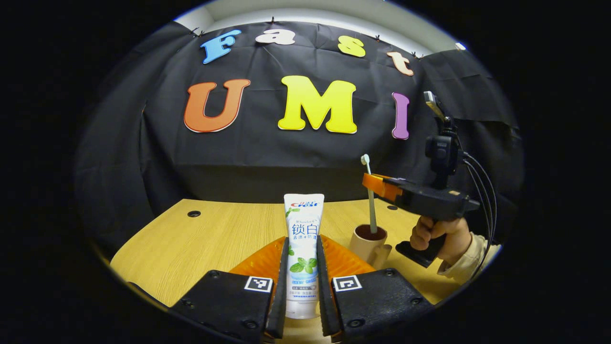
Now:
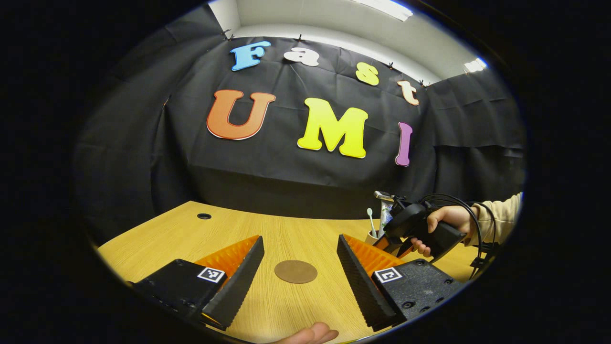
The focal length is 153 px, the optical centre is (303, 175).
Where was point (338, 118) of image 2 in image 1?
[321, 93]
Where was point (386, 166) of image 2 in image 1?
[383, 140]
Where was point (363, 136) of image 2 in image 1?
[352, 109]
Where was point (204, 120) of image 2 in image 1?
[181, 118]
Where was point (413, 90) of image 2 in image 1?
[405, 60]
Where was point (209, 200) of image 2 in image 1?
[200, 195]
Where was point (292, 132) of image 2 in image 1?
[271, 114]
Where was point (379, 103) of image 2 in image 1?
[368, 74]
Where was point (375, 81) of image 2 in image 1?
[361, 53]
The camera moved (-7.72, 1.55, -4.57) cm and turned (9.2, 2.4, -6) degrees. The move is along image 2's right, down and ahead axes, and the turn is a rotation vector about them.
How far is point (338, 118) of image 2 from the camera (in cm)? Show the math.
In image 1: (321, 93)
Lens distortion: too large to triangulate
Depth by eye ≈ 66.7 cm
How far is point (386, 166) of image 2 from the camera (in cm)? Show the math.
In image 1: (383, 140)
Lens distortion: too large to triangulate
Depth by eye ≈ 73.1 cm
